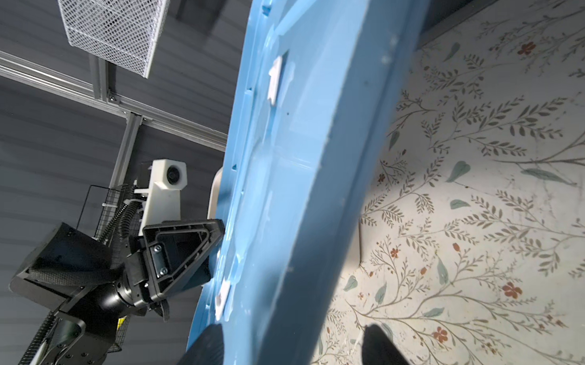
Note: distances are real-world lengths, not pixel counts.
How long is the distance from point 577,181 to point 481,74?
15.9cm

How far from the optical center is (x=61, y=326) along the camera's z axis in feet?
0.947

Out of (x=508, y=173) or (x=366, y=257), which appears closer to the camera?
(x=508, y=173)

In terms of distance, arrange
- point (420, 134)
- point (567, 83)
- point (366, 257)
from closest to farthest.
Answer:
1. point (567, 83)
2. point (420, 134)
3. point (366, 257)

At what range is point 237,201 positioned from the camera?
0.771ft

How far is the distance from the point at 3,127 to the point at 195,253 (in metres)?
0.774

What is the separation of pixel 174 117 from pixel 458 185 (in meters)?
0.824

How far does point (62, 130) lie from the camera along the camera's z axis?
2.375ft

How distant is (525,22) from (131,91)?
0.856m

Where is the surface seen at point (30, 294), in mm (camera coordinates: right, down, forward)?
(-260, 104, 263)

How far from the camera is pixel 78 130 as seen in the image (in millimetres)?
744

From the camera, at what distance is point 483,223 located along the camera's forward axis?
0.960 ft

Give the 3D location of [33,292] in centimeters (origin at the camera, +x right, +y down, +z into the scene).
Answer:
(-25.7, 10.3, 26.3)

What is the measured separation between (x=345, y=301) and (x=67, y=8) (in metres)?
0.540

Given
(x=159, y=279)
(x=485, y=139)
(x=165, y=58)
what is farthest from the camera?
(x=165, y=58)

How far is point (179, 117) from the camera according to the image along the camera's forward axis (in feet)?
2.874

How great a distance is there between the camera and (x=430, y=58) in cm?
40.4

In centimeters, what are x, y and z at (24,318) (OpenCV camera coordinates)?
(-63.2, 30.3, 62.5)

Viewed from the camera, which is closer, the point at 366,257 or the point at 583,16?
the point at 583,16

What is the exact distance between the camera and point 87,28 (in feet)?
1.180

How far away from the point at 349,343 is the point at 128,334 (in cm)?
67.3

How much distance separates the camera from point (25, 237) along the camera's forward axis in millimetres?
649

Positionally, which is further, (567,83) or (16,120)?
(16,120)
